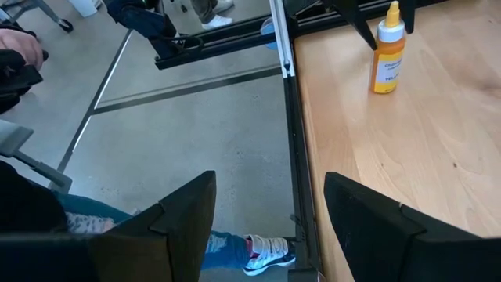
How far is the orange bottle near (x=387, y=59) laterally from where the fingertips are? 15.3 centimeters to the right
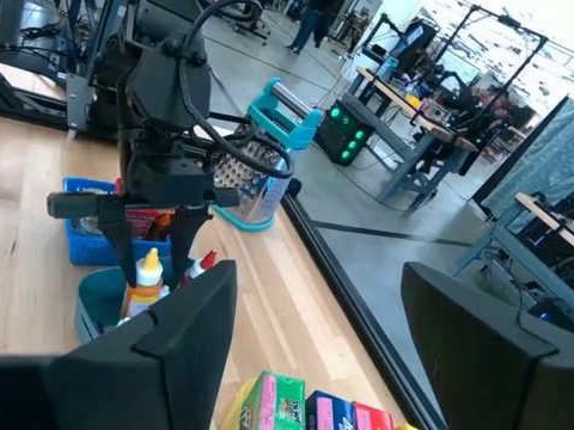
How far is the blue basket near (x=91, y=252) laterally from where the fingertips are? 24.5 centimeters to the left
